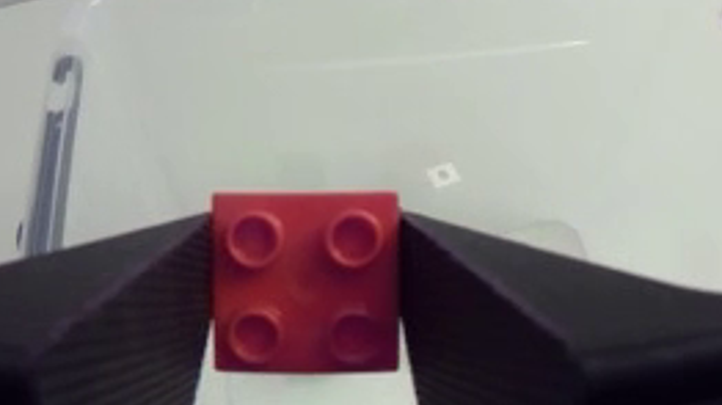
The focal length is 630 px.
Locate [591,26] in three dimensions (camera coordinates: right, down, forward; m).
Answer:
(0.103, -0.073, 0.254)

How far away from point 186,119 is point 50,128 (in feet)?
0.24

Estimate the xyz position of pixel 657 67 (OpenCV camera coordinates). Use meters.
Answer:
(0.147, -0.059, 0.279)

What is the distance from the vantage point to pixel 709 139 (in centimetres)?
26.6

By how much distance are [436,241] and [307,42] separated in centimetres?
16.4

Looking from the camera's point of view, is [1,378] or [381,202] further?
[381,202]

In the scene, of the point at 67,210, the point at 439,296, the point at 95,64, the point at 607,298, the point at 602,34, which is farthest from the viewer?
the point at 602,34

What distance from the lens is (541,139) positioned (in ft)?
1.00

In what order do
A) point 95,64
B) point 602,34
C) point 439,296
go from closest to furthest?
point 439,296 → point 95,64 → point 602,34

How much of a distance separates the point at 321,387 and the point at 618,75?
0.21 m

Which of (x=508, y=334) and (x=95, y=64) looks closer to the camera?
(x=508, y=334)

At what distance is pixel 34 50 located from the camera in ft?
1.38

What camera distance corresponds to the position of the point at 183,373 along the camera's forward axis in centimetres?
8.5

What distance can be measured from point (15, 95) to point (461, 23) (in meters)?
0.33

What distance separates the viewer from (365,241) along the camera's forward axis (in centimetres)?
10.1

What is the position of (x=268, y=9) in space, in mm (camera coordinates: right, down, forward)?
(-34, -70, 219)

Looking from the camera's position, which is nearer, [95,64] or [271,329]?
[271,329]

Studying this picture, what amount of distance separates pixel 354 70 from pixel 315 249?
0.521 feet

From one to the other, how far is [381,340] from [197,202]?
7.85 inches

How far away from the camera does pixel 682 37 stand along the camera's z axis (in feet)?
0.86

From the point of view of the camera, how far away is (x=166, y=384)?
0.253 ft

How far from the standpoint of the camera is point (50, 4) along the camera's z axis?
453mm

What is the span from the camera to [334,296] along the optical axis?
101mm
